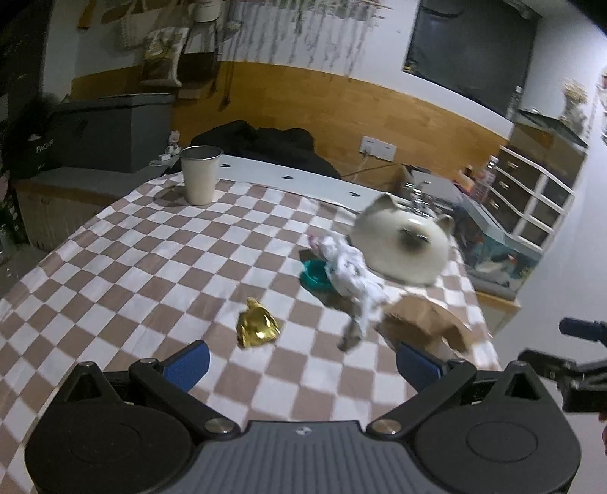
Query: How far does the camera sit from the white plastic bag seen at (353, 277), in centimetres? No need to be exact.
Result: 36 cm.
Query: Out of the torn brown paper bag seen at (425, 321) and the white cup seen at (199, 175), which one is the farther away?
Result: The white cup.
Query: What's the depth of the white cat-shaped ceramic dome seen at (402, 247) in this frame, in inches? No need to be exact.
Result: 16 in.
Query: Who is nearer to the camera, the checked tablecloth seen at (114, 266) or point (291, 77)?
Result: The checked tablecloth seen at (114, 266).
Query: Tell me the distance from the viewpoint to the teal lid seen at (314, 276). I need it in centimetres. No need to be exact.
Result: 40 cm.
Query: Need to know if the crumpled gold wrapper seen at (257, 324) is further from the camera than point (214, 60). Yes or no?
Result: No.
